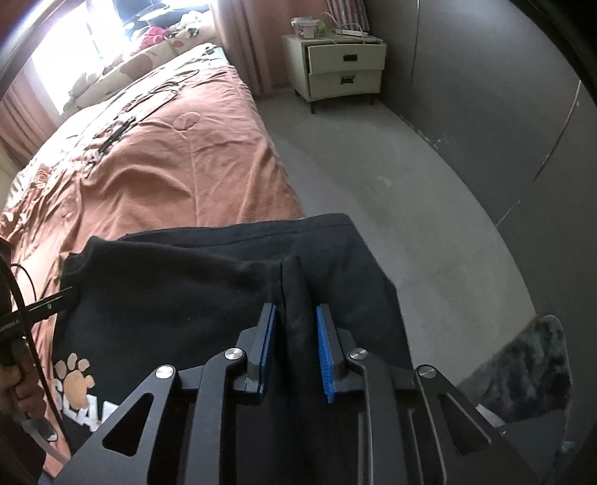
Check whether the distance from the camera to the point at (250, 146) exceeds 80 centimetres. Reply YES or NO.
NO

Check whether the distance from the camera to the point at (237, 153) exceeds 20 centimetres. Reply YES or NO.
YES

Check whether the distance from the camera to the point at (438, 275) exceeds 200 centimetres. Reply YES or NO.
NO

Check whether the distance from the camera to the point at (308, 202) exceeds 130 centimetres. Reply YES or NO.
NO

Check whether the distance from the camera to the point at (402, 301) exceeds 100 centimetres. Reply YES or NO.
NO

